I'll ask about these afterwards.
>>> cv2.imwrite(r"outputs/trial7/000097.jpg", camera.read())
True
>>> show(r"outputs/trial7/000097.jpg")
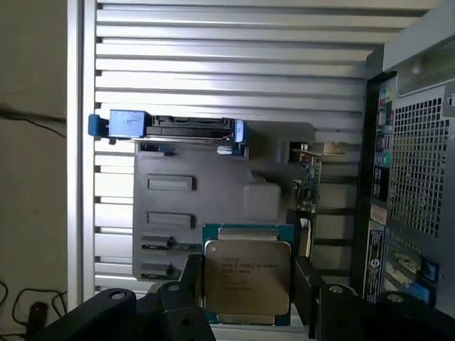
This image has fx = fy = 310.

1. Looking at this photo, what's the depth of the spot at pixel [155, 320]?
About 0.095 m from the camera.
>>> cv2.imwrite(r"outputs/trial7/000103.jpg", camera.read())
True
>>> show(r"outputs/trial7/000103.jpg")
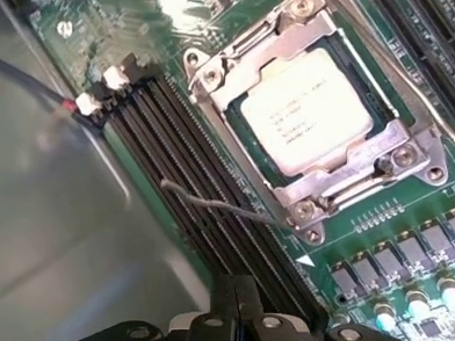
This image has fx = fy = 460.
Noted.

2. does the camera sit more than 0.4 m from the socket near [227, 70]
no
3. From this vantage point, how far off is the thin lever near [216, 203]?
About 0.213 m.
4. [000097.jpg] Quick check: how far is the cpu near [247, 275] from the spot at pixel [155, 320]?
Around 0.052 m.
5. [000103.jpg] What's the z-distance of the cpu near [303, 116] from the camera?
The camera is 0.184 m from the cpu near [303, 116].
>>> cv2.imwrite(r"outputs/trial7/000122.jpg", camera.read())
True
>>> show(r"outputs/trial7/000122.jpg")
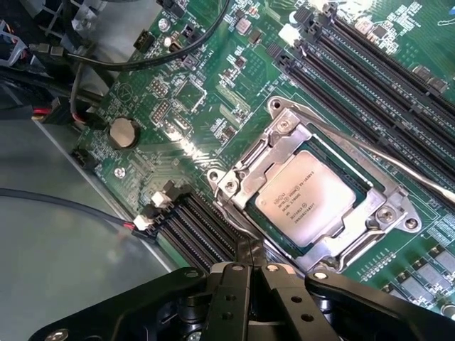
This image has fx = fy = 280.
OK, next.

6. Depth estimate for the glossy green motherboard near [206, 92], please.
About 0.170 m.
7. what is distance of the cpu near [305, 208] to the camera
The cpu near [305, 208] sits about 0.150 m away.
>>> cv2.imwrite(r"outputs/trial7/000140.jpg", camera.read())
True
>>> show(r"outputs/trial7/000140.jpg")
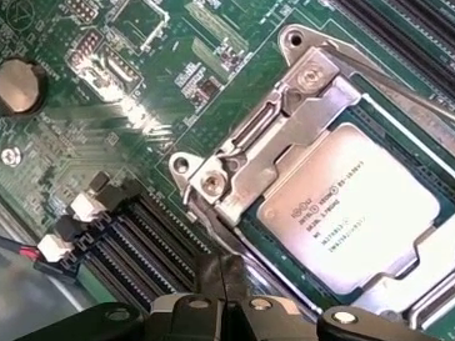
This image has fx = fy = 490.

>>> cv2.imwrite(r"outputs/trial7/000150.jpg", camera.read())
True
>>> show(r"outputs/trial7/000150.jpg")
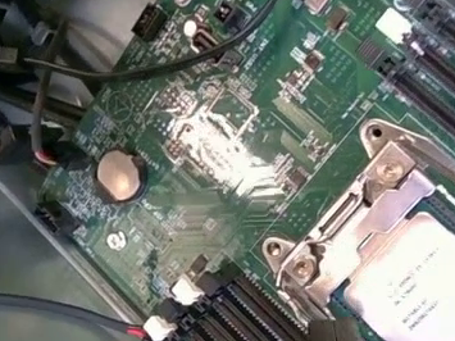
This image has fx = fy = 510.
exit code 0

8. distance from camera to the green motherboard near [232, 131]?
0.190 m or so.
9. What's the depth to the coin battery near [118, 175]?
Roughly 0.207 m from the viewpoint.
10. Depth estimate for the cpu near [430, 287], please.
Its depth is about 0.155 m.
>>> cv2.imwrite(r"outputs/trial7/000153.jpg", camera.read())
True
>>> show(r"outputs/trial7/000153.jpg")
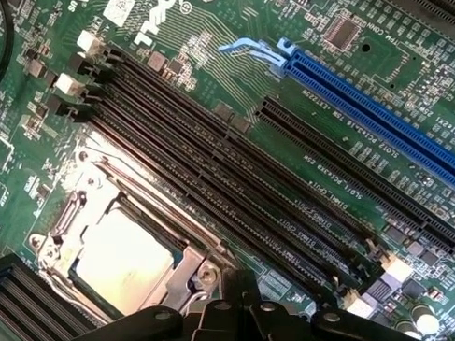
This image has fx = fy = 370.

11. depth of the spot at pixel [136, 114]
About 0.166 m from the camera.
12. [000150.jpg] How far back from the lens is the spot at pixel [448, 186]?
Depth: 0.154 m.
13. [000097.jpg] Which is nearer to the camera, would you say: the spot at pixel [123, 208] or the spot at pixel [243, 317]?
The spot at pixel [243, 317] is nearer.
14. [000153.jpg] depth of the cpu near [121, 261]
0.167 m, roughly.
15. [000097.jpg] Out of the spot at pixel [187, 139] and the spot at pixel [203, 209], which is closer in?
The spot at pixel [187, 139] is nearer the lens.
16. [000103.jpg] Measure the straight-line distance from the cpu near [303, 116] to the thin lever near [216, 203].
It comes to 0.059 m.
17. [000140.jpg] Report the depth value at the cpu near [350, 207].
Approximately 0.152 m.
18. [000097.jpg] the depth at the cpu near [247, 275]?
0.137 m from the camera.
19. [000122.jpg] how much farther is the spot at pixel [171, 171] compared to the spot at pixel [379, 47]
Just about 0.044 m.
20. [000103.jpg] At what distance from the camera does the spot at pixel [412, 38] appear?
0.169 m.
